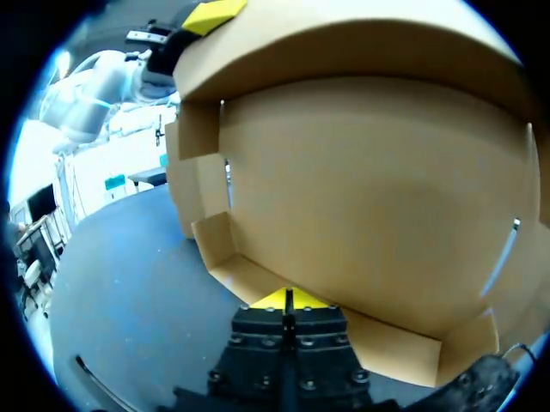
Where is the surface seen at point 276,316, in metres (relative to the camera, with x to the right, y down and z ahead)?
(-0.005, 0.044, 0.075)

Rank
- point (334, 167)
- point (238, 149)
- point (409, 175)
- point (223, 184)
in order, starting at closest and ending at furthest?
point (409, 175) → point (334, 167) → point (238, 149) → point (223, 184)

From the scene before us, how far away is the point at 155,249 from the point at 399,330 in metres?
0.24

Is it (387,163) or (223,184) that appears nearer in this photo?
(387,163)

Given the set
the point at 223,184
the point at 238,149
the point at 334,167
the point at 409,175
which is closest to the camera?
the point at 409,175

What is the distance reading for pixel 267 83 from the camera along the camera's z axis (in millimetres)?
79

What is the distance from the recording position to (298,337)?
6.5 cm

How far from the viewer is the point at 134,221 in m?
0.24

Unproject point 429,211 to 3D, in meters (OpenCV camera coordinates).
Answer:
(0.062, -0.004, 0.061)

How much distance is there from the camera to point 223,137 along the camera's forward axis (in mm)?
124

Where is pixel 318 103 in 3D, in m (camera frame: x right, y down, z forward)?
(0.015, -0.059, 0.075)

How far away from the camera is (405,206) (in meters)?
0.07

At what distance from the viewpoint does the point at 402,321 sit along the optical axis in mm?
82

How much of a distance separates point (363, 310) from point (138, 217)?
36.9 centimetres

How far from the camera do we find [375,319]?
0.10 m

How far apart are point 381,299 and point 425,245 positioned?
42mm

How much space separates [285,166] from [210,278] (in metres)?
0.11

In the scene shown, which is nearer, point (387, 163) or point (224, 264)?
point (387, 163)

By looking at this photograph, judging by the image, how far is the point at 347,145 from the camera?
76 mm

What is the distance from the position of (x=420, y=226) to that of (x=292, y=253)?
0.270ft

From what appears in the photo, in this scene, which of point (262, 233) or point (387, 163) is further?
point (262, 233)

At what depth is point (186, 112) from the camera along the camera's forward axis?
3.74 inches
